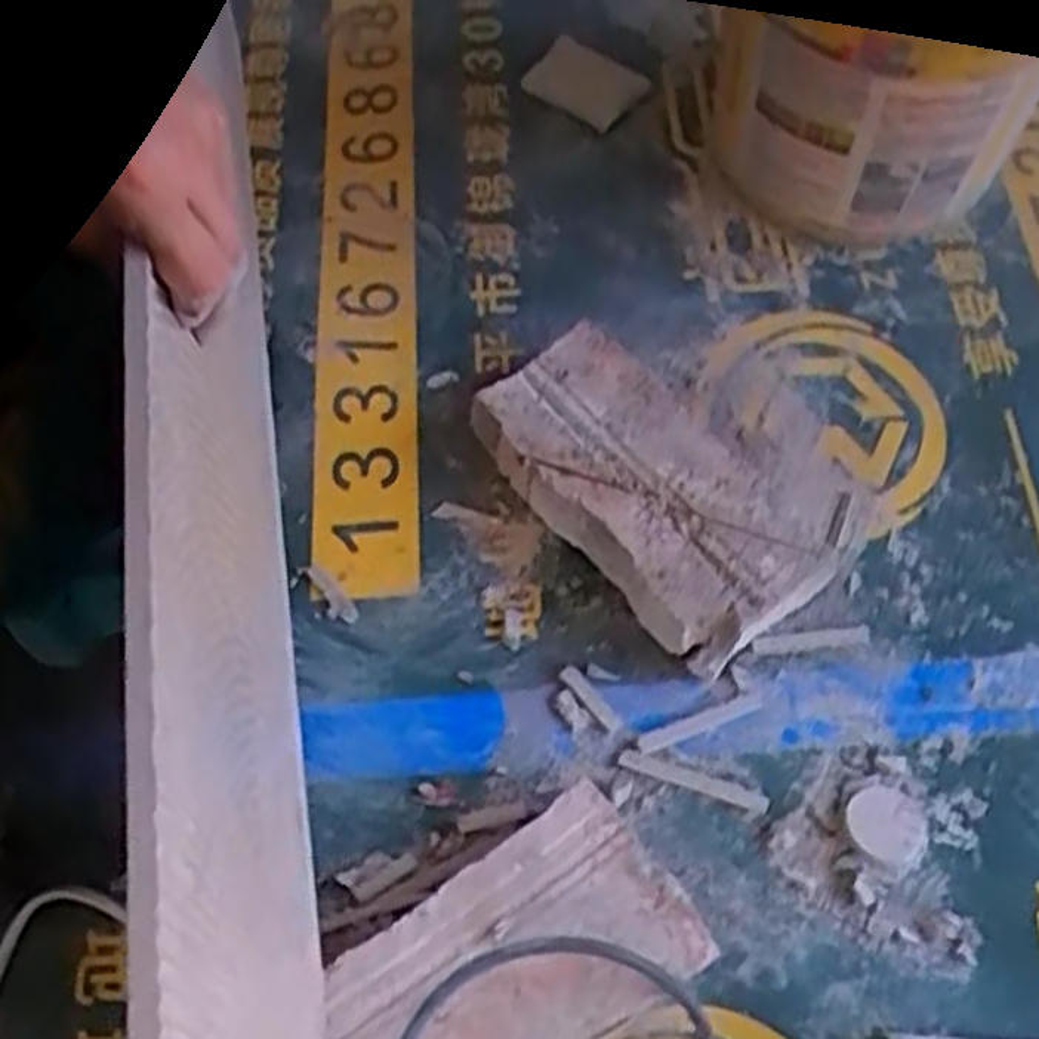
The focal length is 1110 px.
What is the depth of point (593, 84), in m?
0.826
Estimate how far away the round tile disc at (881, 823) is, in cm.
59.6
